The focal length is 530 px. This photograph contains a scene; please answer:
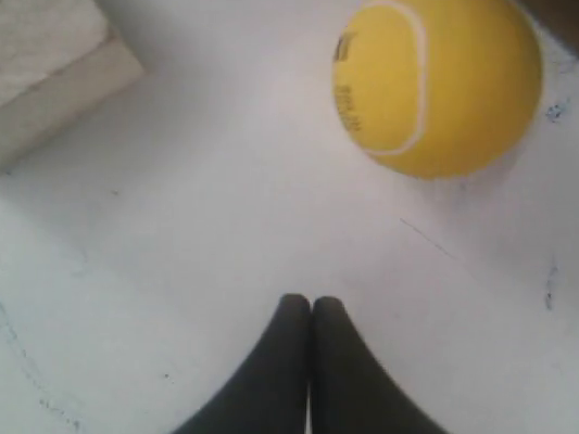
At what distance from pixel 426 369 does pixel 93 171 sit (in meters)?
0.138

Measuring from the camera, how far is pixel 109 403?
0.184 m

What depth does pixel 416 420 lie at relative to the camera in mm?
74

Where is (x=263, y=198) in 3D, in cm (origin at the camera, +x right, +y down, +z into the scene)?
(-0.9, -0.7, 18.7)

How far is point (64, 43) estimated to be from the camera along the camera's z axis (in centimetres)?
11.6

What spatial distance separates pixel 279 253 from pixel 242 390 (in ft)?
0.361

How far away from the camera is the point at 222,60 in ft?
0.592

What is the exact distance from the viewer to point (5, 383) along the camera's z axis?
17.9 cm

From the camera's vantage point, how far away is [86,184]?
6.97 inches

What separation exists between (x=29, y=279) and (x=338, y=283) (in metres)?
0.102

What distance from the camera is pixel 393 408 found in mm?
76

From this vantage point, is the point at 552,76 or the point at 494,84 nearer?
the point at 494,84

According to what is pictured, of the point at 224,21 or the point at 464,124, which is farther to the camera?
the point at 224,21

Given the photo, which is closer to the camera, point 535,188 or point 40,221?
point 40,221

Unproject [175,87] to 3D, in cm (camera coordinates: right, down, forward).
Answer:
(-3.8, -4.3, 17.9)

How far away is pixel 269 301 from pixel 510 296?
0.306 ft

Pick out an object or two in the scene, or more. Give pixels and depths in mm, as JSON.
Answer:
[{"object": "worktop", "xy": [184, 228], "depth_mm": 183}, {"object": "yellow tennis ball", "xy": [437, 73], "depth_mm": 126}]

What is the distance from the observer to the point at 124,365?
0.184 m
